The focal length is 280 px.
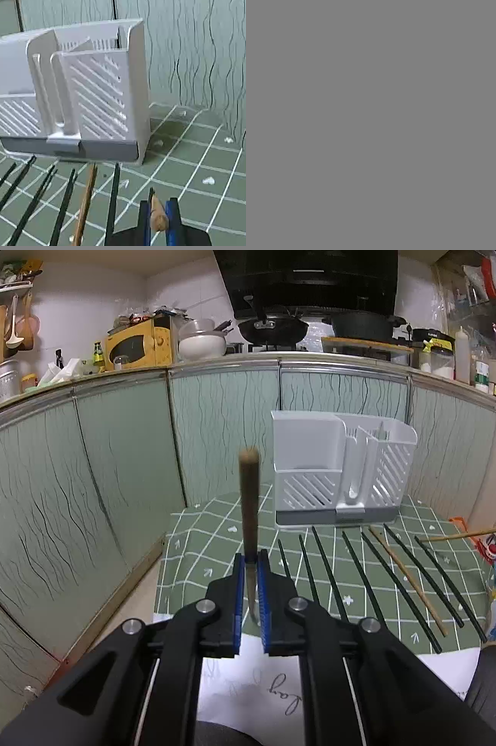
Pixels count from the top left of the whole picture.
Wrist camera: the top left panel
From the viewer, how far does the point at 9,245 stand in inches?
10.50

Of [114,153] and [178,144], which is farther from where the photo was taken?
[178,144]

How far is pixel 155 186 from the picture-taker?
33.6 centimetres

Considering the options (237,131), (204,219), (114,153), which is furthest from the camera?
(237,131)

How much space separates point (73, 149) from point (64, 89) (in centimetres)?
8.5

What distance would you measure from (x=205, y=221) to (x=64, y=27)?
320 millimetres

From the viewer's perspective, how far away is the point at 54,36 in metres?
0.385

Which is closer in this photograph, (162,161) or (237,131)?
(162,161)

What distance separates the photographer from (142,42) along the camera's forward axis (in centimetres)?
35.0

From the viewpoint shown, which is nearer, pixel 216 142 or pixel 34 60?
pixel 34 60

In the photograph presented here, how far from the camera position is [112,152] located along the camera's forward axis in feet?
1.226

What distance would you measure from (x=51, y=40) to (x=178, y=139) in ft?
0.794

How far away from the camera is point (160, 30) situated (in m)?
0.726

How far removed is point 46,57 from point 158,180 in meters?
0.215

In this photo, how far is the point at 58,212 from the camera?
31.3cm

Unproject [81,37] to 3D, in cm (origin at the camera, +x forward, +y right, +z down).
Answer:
(38.2, -6.0, -12.3)

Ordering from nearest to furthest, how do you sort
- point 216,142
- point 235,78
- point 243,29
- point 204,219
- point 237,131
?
point 204,219 → point 216,142 → point 243,29 → point 235,78 → point 237,131

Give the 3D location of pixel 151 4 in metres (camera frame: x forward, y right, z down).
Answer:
(0.702, 0.071, -0.324)

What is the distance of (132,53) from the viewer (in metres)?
0.313

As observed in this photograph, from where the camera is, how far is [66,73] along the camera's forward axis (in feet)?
1.082

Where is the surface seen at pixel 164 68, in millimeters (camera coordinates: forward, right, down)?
(772, 115, -156)

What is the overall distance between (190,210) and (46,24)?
2.824 ft

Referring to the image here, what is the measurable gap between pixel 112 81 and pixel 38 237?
19.7 cm
